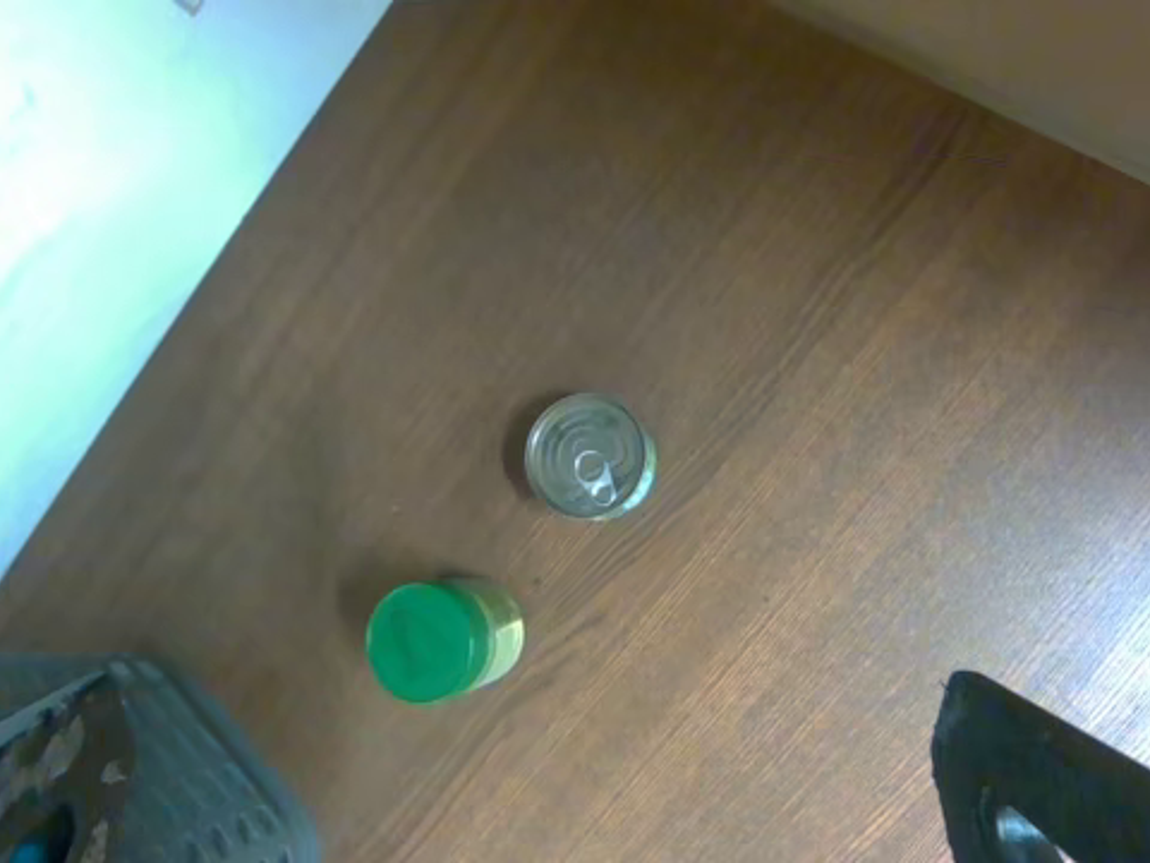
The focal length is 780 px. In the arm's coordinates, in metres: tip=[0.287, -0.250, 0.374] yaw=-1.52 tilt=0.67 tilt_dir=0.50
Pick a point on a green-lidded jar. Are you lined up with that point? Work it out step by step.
Green-lidded jar: pixel (446, 624)
Going straight down, the gripper lands at: (752, 595)
Gap right in the image ≈ -0.156 m
Gap up in the image ≈ -0.016 m
Image right, in the arm's axes = (cos(yaw), sin(yaw)) = (cos(-1.52), sin(-1.52)) = (0.051, -0.999)
Image up, in the arm's axes = (-sin(yaw), cos(yaw)) = (0.999, 0.051)
Move = gap right × image right + gap up × image up = -0.156 × (0.051, -0.999) + (-0.016) × (0.999, 0.051) = (-0.024, 0.155) m
Goal = tip + move = (0.287, -0.250) + (-0.024, 0.155) = (0.263, -0.095) m
Length of the move = √((-0.024)² + 0.155²) = 0.157 m
Lined up (within 0.02 m)? 0.157 ≥ 0.02, so no
